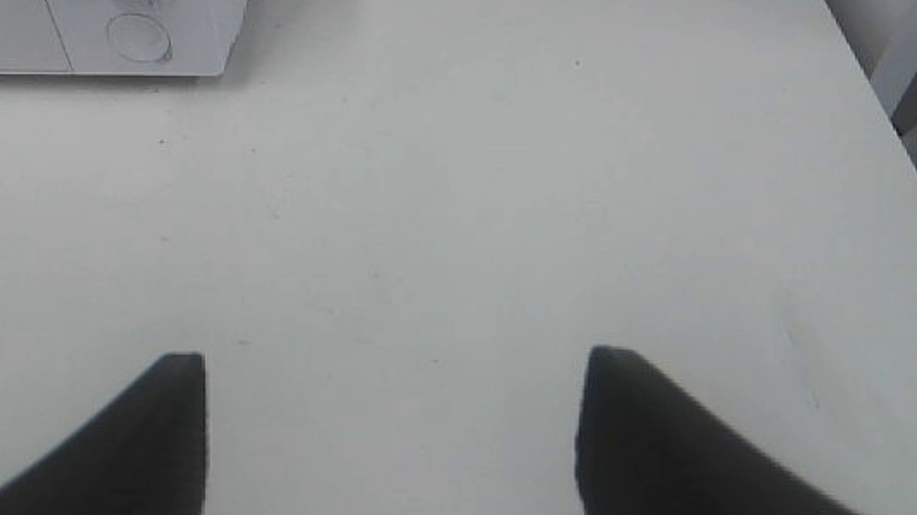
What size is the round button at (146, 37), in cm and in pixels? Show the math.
Physical size ≈ 3.4 cm
Edge pixels: (109, 37), (168, 37)
Apparent size = 168 − 109 = 59 px
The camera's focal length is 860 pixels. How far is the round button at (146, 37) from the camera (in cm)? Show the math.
Distance = focal length × physical size / apparent size = 860 × 3.4 / 59 = 49.6 cm
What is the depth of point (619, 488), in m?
0.105
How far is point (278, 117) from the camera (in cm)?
52.5
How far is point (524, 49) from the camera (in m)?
0.567
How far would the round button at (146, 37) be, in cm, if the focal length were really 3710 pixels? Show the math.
Distance = focal length × physical size / apparent size = 3710 × 3.4 / 59 = 213.8 cm
